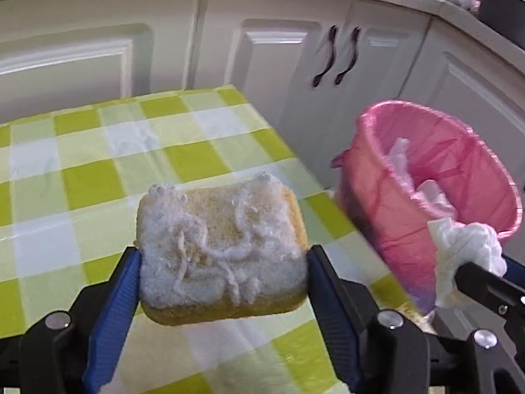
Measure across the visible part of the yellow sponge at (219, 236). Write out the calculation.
Physical size ≈ 5.0 cm
Edge pixels: (214, 186), (229, 319)
Apparent size = √((229 − 214)² + (319 − 186)²) = 134 px
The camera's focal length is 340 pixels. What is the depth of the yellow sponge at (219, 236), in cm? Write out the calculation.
Distance = focal length × physical size ÷ apparent size = 340 × 5.0 ÷ 134 = 12.7 cm
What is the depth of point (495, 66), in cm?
54.6
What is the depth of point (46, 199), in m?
0.296
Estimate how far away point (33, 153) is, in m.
0.335
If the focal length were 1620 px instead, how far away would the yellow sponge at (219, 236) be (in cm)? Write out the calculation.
Distance = focal length × physical size ÷ apparent size = 1620 × 5.0 ÷ 134 = 60.4 cm
